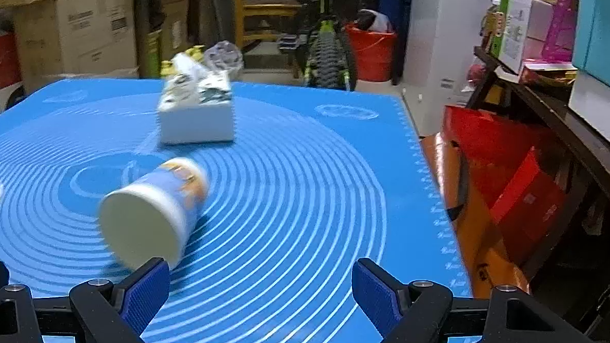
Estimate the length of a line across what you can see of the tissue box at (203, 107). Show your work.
Real size ≈ 8.7 cm
Opposite edges: (157, 110), (232, 106)
Size in the image = √((232 - 157)² + (110 - 106)²) = 75 px
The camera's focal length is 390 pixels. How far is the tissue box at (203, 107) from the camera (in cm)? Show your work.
Depth = focal length × real size / size in the image = 390 × 8.7 / 75 = 45.2 cm
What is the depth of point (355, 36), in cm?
203.1
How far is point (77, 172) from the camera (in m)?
0.392
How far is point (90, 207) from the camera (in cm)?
33.9
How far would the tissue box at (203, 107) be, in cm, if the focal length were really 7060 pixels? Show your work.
Depth = focal length × real size / size in the image = 7060 × 8.7 / 75 = 819.0 cm
